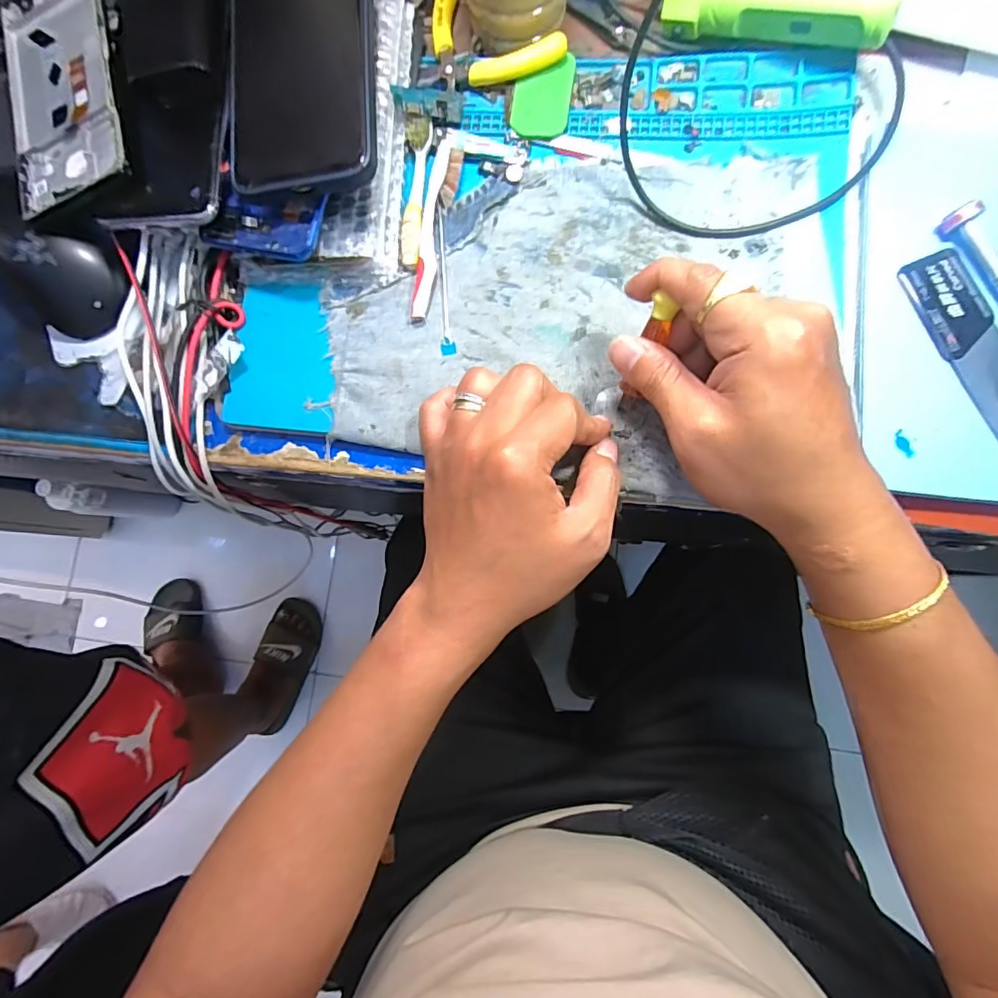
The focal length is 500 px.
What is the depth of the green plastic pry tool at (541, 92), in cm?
30.6
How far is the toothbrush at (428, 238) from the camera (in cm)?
29.5
